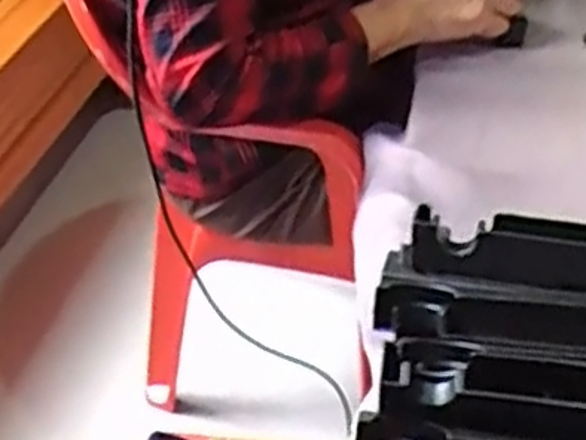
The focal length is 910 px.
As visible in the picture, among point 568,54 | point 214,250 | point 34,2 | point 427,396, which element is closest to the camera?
point 427,396

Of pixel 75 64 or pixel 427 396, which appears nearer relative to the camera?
pixel 427 396

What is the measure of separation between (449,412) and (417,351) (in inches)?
1.59

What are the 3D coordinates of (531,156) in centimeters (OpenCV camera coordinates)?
(19.8, -5.3, 78.9)

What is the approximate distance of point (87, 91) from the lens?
5.728 feet

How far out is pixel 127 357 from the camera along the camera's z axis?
4.500ft

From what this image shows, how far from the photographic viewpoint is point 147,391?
52.58 inches

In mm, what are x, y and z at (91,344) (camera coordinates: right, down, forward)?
(-317, 196, 1417)

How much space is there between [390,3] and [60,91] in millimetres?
915

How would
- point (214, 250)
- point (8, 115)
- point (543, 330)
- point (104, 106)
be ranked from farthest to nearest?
point (104, 106)
point (8, 115)
point (214, 250)
point (543, 330)

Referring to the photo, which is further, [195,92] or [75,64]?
[75,64]

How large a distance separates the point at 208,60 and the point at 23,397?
848 mm

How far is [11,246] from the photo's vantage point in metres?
1.695

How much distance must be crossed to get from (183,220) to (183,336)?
0.680 feet

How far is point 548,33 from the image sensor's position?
38.20 inches

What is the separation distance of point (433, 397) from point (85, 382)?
106.0 cm

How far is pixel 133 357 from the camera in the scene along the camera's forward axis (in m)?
1.359

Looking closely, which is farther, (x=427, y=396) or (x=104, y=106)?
(x=104, y=106)

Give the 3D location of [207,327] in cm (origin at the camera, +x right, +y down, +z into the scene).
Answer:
(-11.4, 14.4, 121.5)

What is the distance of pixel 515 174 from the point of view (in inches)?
30.49

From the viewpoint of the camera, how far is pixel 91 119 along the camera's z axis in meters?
1.960

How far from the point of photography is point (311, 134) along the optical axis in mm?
932

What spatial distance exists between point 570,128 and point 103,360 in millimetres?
846
